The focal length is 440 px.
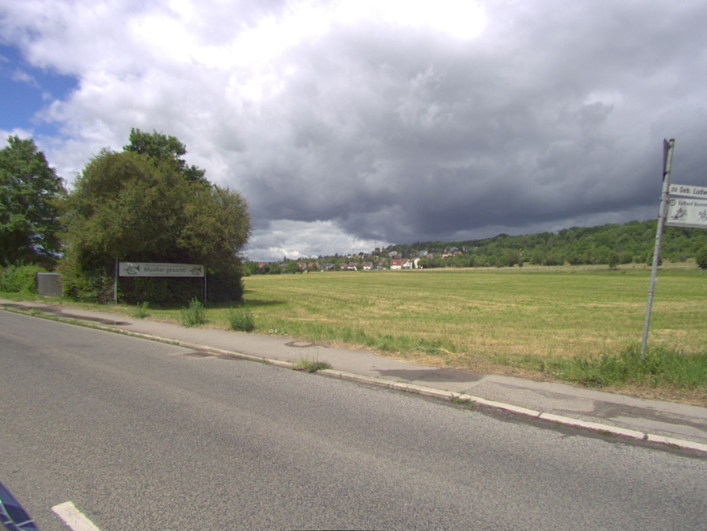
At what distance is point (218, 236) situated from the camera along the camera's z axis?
80.7ft

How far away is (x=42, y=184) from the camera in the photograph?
133ft

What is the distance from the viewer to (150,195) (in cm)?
2163

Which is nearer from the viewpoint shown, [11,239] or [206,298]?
[206,298]

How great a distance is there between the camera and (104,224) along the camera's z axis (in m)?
20.9

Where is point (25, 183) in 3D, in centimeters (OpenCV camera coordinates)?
(-3051, -738, 3998)

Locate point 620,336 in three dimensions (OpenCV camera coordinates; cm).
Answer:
(638, 166, 1078)

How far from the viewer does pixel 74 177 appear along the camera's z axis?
22492 mm

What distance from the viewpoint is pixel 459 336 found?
11.2 meters

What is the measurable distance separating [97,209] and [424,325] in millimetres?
16490

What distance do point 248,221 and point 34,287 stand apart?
54.8ft

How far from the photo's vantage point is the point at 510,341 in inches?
399

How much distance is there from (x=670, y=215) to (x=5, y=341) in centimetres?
1364

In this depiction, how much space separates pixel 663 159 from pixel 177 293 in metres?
23.4

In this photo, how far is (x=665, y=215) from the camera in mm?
6584

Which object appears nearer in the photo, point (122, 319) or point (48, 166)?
point (122, 319)

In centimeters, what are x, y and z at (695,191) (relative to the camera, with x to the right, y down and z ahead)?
(500, -105, 664)

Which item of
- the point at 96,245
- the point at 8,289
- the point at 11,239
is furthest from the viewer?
the point at 11,239

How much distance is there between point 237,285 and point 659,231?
2441 cm

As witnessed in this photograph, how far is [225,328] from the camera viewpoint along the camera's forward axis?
1248cm

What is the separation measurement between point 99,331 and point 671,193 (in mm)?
14104

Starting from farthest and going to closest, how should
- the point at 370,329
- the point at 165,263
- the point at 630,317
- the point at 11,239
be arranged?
the point at 11,239 > the point at 165,263 > the point at 630,317 > the point at 370,329

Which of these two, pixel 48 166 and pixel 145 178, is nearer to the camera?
pixel 145 178
